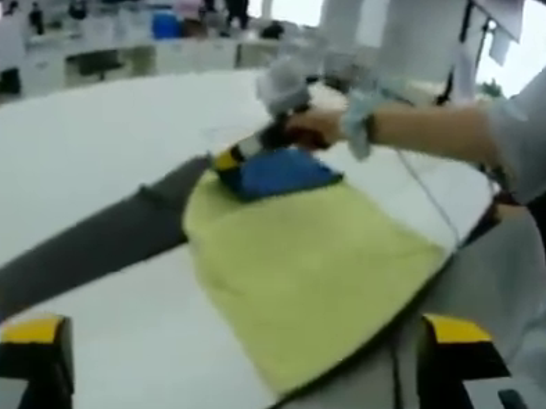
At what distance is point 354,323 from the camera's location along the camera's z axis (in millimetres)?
327

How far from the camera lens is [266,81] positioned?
0.378 metres

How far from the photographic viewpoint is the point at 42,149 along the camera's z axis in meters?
0.512

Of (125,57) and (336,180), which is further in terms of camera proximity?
(125,57)

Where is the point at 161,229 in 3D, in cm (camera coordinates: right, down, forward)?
(-15.9, 3.6, 39.9)

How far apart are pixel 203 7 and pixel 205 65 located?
3255 millimetres

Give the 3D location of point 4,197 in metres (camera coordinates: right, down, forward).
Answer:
(-0.482, -0.009, 0.369)

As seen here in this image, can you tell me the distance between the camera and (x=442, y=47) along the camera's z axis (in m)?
3.747

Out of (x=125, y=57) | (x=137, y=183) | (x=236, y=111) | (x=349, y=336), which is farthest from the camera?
(x=125, y=57)

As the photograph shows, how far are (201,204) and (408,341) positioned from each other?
36.7cm

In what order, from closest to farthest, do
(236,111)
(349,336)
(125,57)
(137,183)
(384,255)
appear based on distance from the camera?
(349,336) < (384,255) < (137,183) < (236,111) < (125,57)

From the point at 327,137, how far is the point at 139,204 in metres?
0.303

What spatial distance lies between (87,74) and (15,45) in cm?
122.1

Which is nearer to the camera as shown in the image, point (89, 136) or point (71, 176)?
point (71, 176)

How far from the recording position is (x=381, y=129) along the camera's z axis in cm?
34.5

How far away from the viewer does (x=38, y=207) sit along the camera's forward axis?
375 millimetres

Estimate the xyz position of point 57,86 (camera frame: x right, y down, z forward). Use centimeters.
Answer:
(-167.0, -93.0, 172.0)

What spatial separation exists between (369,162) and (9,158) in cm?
85.9

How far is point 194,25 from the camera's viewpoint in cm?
223.5

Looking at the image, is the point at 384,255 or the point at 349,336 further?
the point at 384,255

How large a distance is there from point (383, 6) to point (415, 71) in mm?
1241

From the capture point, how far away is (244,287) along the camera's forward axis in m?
0.345

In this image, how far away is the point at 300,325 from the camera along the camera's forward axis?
0.316m
